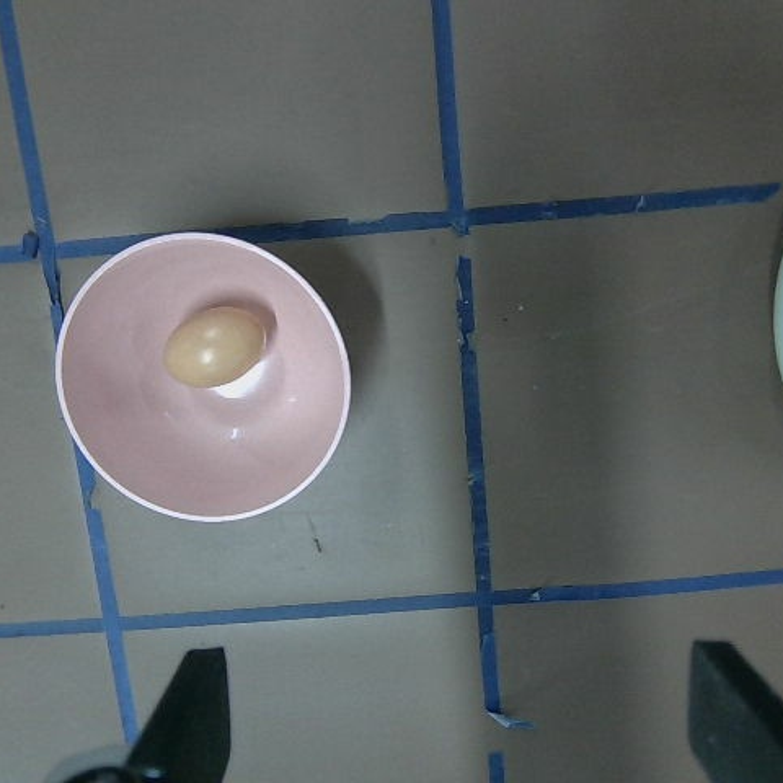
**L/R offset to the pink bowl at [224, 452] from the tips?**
109 millimeters to the left

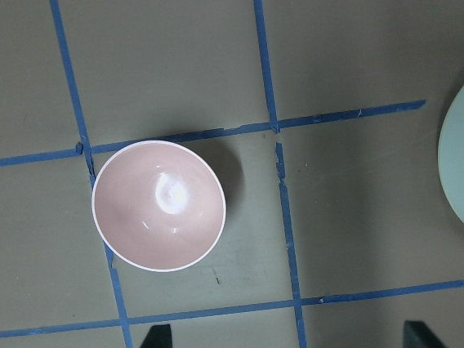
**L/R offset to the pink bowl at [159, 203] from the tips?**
134 millimeters to the left

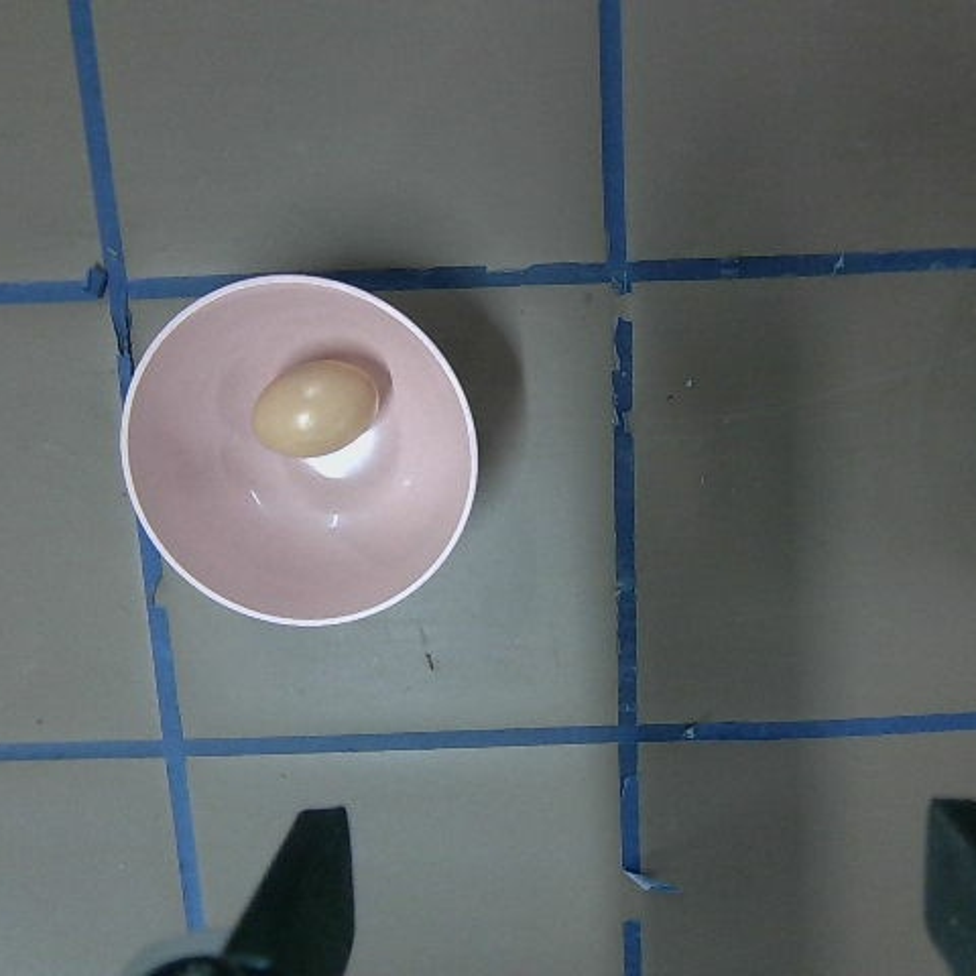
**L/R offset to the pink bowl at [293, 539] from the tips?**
140 millimeters to the left

